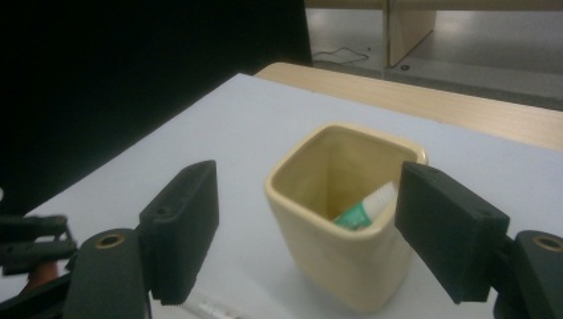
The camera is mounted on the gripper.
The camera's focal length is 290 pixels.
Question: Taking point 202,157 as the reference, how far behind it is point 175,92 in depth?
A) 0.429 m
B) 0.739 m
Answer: B) 0.739 m

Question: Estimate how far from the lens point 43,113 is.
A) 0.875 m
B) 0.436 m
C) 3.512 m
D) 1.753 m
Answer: A) 0.875 m

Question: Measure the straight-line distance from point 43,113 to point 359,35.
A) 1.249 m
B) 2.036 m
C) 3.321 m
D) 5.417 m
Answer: B) 2.036 m

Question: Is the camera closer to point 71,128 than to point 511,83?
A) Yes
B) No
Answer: A) Yes

